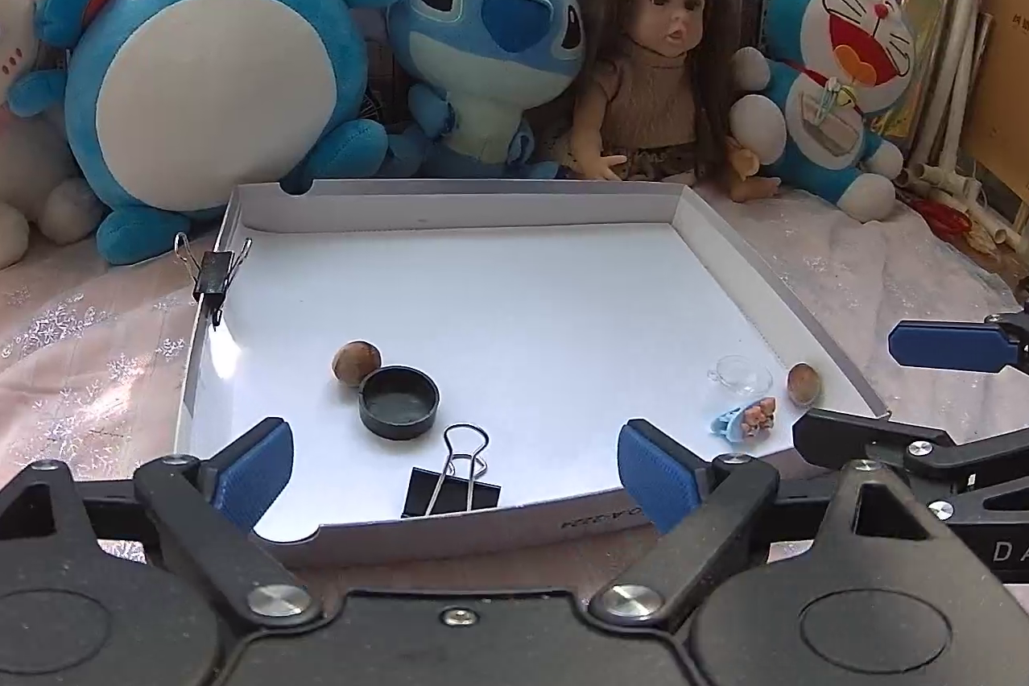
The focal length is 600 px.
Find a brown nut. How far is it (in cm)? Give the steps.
Position in the image: (355, 363)
Endpoints: (336, 378), (372, 345)
Span in pixels = √((372 − 336)² + (378 − 345)²) = 49 px
Real span ≈ 2.1 cm
Depth = focal length × real span ÷ span in pixels = 600 × 2.1 ÷ 49 = 25.7 cm
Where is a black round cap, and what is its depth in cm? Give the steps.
Position in the image: (398, 402)
Endpoints: (357, 403), (439, 403)
Span in pixels = 439 − 357 = 82 px
Real span ≈ 3.4 cm
Depth = focal length × real span ÷ span in pixels = 600 × 3.4 ÷ 82 = 24.9 cm
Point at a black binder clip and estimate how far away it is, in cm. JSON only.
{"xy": [451, 489], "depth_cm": 20.4}
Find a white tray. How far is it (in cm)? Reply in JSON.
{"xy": [769, 289], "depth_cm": 31.1}
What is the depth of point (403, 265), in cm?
33.9
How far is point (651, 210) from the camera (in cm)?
40.0
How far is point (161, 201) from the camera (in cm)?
32.7
